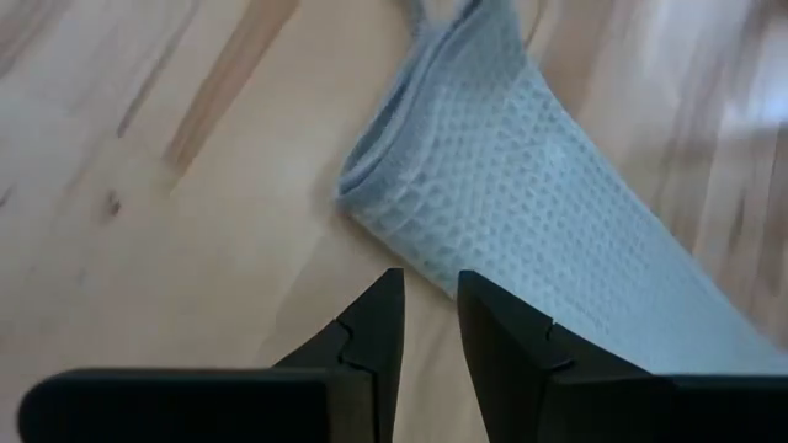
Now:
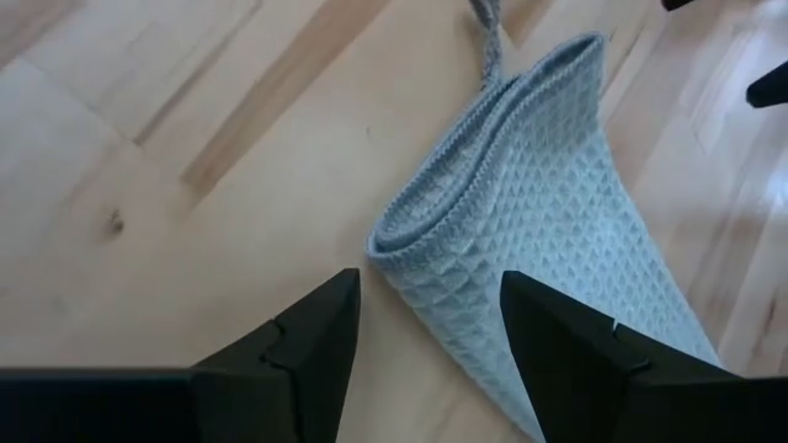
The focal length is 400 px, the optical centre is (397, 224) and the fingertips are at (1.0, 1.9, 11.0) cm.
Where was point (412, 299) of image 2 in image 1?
[380, 231]
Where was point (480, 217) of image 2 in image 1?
[422, 147]
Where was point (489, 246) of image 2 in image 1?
[438, 173]
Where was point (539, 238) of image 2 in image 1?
[492, 167]
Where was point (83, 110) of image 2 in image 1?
[67, 113]
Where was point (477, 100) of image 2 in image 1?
[411, 51]
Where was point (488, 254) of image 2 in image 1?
[438, 179]
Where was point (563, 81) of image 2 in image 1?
[480, 21]
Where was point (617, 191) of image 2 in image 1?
[560, 116]
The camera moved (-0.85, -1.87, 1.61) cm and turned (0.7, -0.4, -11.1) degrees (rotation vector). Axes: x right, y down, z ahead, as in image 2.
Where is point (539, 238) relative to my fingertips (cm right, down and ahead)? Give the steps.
In image 1: (492, 167)
Lens distortion: small
With the camera's turn undone = (492, 167) rotated by (-0.7, 0.4, 11.1) degrees = (504, 191)
Shift in y = 191 - 238 = -47 px
Pixels from centre = 191 - 224 = -33 px
Depth = (focal length * move down - pixels from centre * move ahead) / shift = (400 * (-1.87) - (-33) * 1.61) / (-47) = (-748 - (-53.13)) / (-47) = -694.87 / (-47) = 14.8 cm
Right of the camera = (x - centre x) * depth / focal length = (539 - 397) * 14.8 / 400 = 5.3 cm
Down from the camera = (y - centre y) * depth / focal length = (238 - 224) * 14.8 / 400 = 0.5 cm
Offset = (right, down, depth) - fingertips = (5.3, 0.5, 14.8) - (1.0, 1.9, 11.0) = (4.3, -1.4, 3.8) cm
Is that point where the fingertips would close? no
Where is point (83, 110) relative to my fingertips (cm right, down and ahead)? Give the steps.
In image 1: (67, 113)
Lens distortion: small
With the camera's turn undone = (67, 113) rotated by (-0.7, 0.4, 11.1) degrees = (100, 58)
Shift in y = 58 - 110 = -52 px
Pixels from centre = 58 - 224 = -166 px
Depth = (focal length * move down - pixels from centre * move ahead) / shift = (400 * (-1.87) - (-166) * 1.61) / (-52) = (-748 - (-267.26)) / (-52) = -480.74 / (-52) = 9.2 cm
Right of the camera ≈ -7.4 cm
Down from the camera ≈ -2.7 cm
Offset = (right, down, depth) - fingertips = (-7.4, -2.7, 9.2) - (1.0, 1.9, 11.0) = (-8.4, -4.6, -1.8) cm
Is that point where the fingertips would close? no
